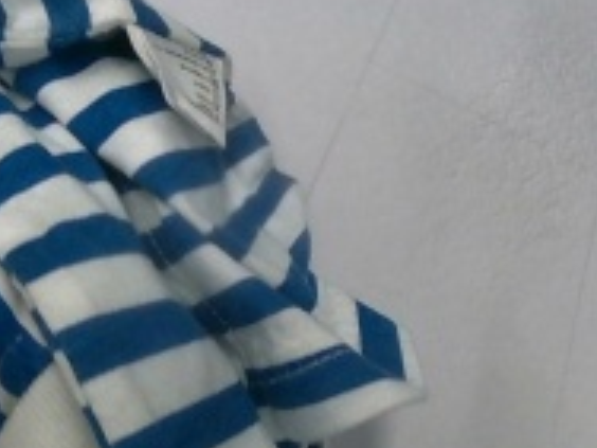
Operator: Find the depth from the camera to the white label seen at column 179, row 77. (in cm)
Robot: 14.9 cm
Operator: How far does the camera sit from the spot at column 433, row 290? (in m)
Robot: 0.212 m
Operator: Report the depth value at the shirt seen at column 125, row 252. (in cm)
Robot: 12.4 cm
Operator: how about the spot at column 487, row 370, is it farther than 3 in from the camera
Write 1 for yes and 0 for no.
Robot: 1
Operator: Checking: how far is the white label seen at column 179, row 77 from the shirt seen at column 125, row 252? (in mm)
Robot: 45 mm
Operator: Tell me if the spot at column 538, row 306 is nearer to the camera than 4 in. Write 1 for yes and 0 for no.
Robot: 0
